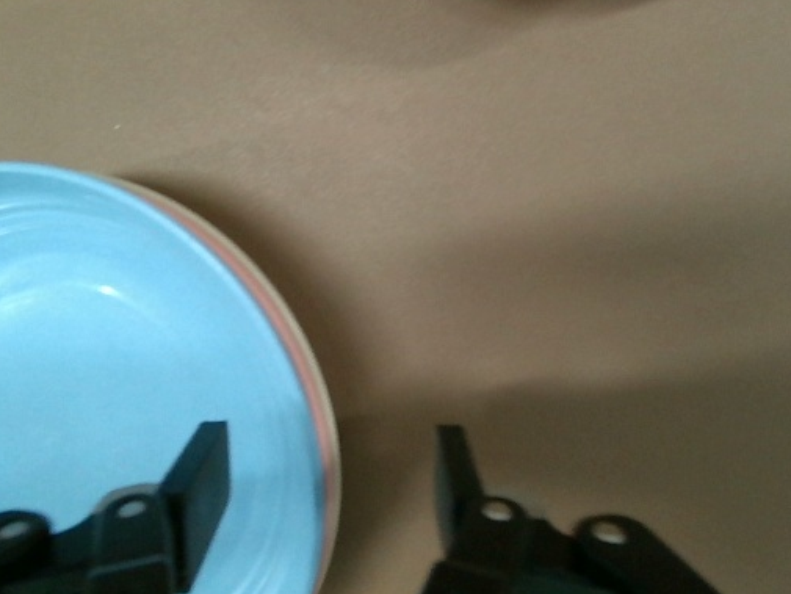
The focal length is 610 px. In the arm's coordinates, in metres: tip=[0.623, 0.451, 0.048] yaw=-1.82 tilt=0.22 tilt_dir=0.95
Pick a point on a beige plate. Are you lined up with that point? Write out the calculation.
Beige plate: at (328, 439)
Going straight down, the gripper lands at: (372, 401)
Gap right in the picture: about -0.008 m
Gap up in the picture: about -0.003 m
Picture right, in the arm's axes = (cos(yaw), sin(yaw)) = (cos(-1.82), sin(-1.82)) = (-0.247, -0.969)
Picture up, in the arm's axes = (-sin(yaw), cos(yaw)) = (0.969, -0.247)
Move = gap right * picture right + gap up * picture up = -0.008 * (-0.247, -0.969) + (-0.003) * (0.969, -0.247) = (-0.001, 0.008) m
Goal = tip + move = (0.623, 0.451) + (-0.001, 0.008) = (0.622, 0.459) m
Distance to move = sqrt((-0.001)^2 + 0.008^2) = 0.008 m
Lined up (within 0.02 m)? 0.008 < 0.02, so yes
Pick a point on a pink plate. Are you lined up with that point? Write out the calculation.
Pink plate: at (314, 400)
Going straight down, the gripper lands at: (372, 401)
Gap right in the picture: about -0.012 m
Gap up in the picture: about 0.009 m
Picture right, in the arm's axes = (cos(yaw), sin(yaw)) = (cos(-1.82), sin(-1.82)) = (-0.247, -0.969)
Picture up, in the arm's axes = (-sin(yaw), cos(yaw)) = (0.969, -0.247)
Move = gap right * picture right + gap up * picture up = -0.012 * (-0.247, -0.969) + 0.009 * (0.969, -0.247) = (0.012, 0.009) m
Goal = tip + move = (0.623, 0.451) + (0.012, 0.009) = (0.635, 0.460) m
Distance to move = sqrt(0.012^2 + 0.009^2) = 0.015 m
Lined up (within 0.02 m)? 0.015 < 0.02, so yes
